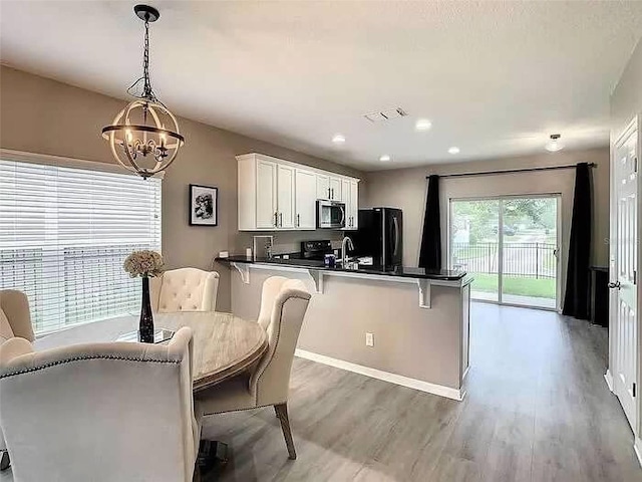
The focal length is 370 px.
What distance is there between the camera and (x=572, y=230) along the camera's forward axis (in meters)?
5.65

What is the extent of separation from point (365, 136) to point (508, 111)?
1.65m

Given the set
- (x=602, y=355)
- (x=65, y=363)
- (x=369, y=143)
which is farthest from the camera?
(x=369, y=143)

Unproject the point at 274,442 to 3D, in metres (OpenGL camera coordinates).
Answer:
(-0.30, -1.30, -2.39)

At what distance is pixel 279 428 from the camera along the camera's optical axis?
2.57 metres

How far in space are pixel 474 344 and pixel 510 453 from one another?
2162mm

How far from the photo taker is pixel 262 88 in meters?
3.11

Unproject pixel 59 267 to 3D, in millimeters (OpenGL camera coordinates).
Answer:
(-2133, -217, -3020)

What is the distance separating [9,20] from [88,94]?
1080mm

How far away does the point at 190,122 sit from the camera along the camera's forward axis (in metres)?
3.98

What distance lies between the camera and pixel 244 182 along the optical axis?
448 centimetres

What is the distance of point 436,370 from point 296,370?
132 centimetres

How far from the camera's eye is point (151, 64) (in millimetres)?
2654

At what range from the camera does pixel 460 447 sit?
2334 millimetres

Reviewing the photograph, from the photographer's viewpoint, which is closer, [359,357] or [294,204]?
[359,357]

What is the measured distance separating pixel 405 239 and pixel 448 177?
1.41 meters

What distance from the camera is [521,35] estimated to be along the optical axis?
2.24 meters

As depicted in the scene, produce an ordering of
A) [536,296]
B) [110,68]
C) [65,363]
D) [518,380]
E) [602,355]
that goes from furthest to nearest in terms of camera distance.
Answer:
[536,296] → [602,355] → [518,380] → [110,68] → [65,363]

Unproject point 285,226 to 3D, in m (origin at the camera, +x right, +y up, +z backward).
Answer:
(-0.46, 0.19, -4.82)

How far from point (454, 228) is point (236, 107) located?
482cm

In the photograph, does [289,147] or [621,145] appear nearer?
[621,145]

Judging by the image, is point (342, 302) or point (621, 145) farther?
point (342, 302)

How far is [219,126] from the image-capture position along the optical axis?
167 inches
